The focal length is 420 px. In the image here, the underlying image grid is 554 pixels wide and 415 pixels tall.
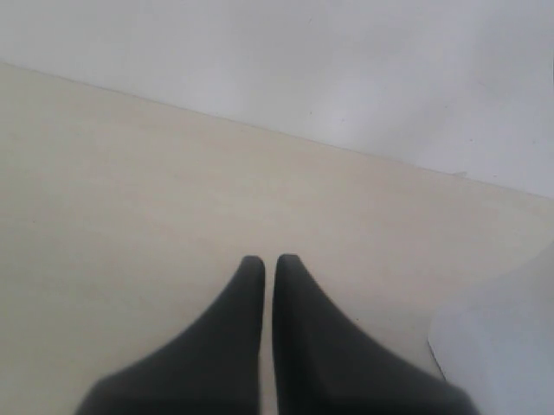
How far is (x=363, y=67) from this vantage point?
2.138 feet

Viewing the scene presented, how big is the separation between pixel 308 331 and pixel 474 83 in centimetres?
68.4

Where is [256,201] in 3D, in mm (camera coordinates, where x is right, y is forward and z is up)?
(-23, 526, -16)

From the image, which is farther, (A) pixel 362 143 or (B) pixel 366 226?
(A) pixel 362 143

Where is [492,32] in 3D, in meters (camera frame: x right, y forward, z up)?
(0.311, 0.619, 0.224)

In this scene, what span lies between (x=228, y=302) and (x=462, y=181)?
2.415 ft

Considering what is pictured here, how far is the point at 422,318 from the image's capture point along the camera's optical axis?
16.75 inches

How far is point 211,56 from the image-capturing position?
0.649 metres

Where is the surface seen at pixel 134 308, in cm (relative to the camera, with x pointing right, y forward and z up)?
(-11.5, 35.0, -9.8)

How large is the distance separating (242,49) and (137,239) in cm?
35.4

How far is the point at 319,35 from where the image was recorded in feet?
2.057

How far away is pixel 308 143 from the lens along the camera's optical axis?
714 millimetres

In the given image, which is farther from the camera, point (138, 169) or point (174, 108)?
point (174, 108)

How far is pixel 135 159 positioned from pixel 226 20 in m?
0.246

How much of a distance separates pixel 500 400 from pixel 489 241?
1.022 ft

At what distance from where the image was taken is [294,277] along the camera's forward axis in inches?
3.98

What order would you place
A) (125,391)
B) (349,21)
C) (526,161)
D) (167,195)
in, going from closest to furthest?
1. (125,391)
2. (167,195)
3. (349,21)
4. (526,161)

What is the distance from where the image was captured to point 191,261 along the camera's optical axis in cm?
41.0

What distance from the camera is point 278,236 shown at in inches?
18.74

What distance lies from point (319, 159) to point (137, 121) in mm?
281

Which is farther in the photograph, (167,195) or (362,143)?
(362,143)

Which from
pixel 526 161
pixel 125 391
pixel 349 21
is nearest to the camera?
pixel 125 391

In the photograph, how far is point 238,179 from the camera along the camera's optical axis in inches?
22.00
